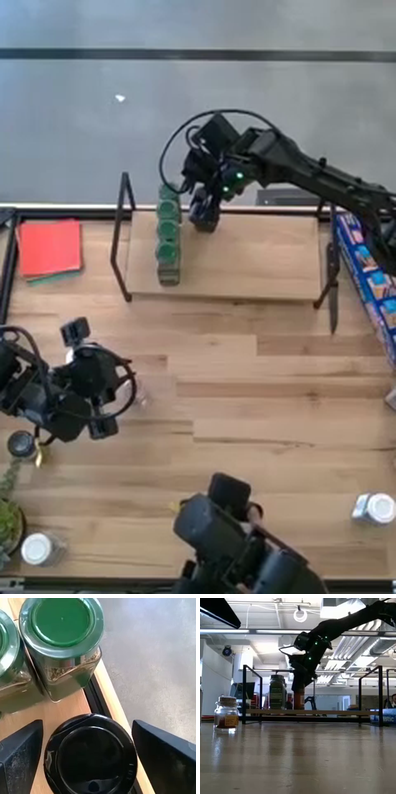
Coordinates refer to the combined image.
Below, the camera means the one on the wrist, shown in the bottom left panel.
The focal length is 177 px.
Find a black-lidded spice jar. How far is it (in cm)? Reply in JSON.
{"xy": [90, 753], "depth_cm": 8.5}
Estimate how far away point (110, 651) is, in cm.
114.3
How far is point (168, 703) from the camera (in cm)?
108.8
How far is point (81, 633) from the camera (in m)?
0.09
